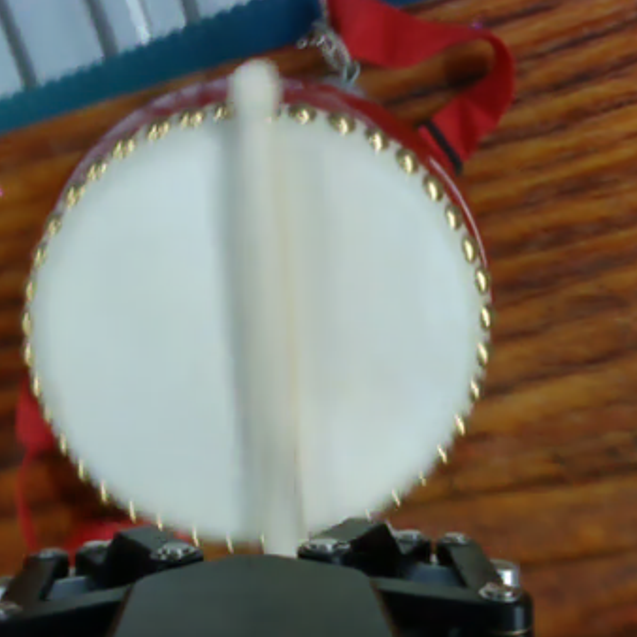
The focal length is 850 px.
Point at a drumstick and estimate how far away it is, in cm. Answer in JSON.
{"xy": [259, 219], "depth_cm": 28.3}
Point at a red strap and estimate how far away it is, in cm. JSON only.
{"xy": [392, 40], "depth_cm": 35.0}
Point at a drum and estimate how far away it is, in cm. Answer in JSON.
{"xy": [259, 313], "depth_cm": 29.1}
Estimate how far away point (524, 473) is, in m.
0.425
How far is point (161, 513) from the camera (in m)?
0.316
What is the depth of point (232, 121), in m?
0.276
